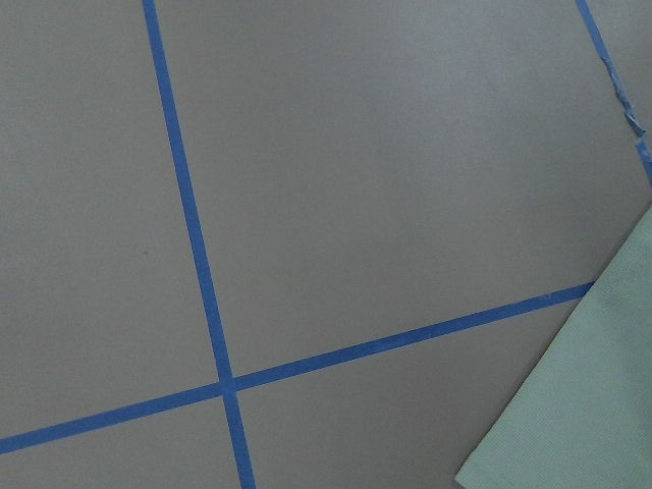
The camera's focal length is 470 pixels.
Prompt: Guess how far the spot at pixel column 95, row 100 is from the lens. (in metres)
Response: Relative to the camera, the spot at pixel column 95, row 100 sits at a depth of 0.385 m.

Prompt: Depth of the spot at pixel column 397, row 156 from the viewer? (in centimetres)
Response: From the lens, the spot at pixel column 397, row 156 is about 40.1 cm away.

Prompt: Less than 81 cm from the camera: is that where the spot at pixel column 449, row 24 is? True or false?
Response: true

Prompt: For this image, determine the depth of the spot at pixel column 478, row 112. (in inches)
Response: From the lens, the spot at pixel column 478, row 112 is about 16.4 in away.

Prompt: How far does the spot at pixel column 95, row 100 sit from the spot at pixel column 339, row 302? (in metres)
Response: The real-world distance between the spot at pixel column 339, row 302 and the spot at pixel column 95, row 100 is approximately 0.257 m.

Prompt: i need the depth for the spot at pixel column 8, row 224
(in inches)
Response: From the lens, the spot at pixel column 8, row 224 is about 14.1 in away.

